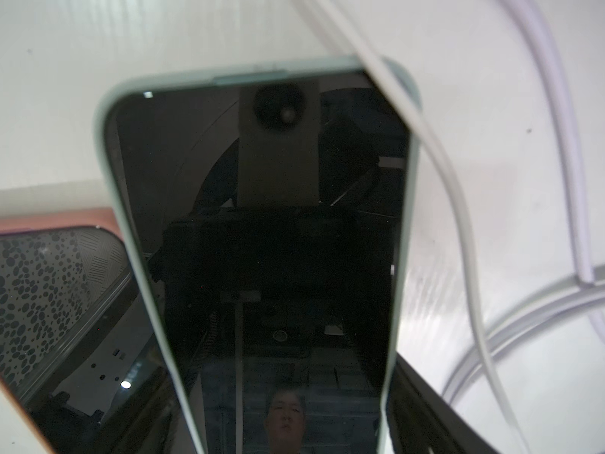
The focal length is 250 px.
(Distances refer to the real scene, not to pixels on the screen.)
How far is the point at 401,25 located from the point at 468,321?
0.335ft

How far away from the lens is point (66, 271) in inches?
3.31

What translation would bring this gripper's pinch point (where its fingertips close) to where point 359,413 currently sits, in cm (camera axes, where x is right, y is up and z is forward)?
(2.7, -1.5, -0.1)

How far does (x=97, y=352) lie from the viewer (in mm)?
99

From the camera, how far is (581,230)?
93 millimetres

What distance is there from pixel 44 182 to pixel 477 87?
12.9cm

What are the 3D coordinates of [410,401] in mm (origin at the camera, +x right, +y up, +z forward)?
(31, -48, 78)

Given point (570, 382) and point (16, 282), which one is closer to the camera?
point (16, 282)

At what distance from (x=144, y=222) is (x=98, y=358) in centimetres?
7.1

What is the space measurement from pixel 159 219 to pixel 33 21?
5.4 centimetres

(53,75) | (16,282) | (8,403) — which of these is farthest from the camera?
(8,403)

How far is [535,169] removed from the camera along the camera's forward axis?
0.084m

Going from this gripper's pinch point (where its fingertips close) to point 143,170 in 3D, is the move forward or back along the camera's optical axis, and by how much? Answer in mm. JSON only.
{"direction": "back", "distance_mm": 29}

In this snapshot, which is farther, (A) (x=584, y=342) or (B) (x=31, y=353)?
(A) (x=584, y=342)

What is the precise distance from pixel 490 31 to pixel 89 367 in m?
0.175

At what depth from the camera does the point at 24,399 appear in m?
0.106

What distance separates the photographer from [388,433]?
0.096 metres

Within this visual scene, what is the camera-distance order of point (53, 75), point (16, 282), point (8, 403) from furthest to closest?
point (8, 403)
point (16, 282)
point (53, 75)

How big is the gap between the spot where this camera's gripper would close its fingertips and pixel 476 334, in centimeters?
7.9

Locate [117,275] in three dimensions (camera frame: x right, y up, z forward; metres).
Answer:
(-0.065, -0.016, 0.085)

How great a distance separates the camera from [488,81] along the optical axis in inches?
2.84

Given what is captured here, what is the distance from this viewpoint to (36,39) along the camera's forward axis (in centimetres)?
5.8

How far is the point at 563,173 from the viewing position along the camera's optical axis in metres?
0.086

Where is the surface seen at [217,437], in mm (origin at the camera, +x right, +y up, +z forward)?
(-32, -74, 94)

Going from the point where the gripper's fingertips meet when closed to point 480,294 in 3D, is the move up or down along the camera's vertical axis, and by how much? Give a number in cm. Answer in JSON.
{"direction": "up", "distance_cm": 2.4}

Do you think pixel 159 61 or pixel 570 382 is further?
pixel 570 382

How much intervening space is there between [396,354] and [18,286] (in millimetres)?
137
